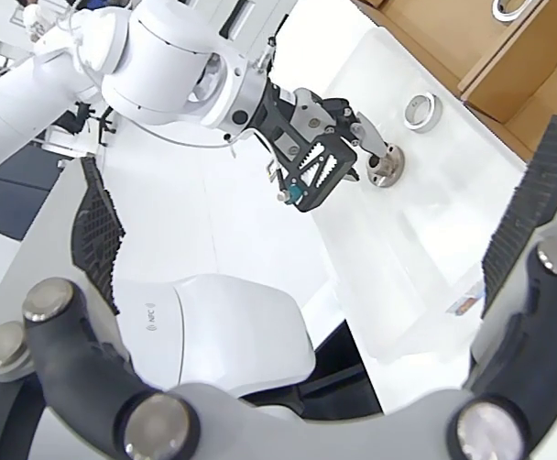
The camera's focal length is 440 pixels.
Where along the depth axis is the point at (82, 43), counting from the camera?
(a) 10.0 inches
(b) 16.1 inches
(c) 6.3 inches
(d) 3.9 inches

b

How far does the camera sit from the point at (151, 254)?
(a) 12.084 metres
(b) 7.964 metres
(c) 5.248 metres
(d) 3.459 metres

d

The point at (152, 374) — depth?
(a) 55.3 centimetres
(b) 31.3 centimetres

a

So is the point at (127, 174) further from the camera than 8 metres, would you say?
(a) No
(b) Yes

a

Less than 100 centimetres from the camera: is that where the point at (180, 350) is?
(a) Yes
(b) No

a

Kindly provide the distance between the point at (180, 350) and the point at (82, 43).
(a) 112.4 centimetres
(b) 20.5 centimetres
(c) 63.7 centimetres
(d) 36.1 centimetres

d

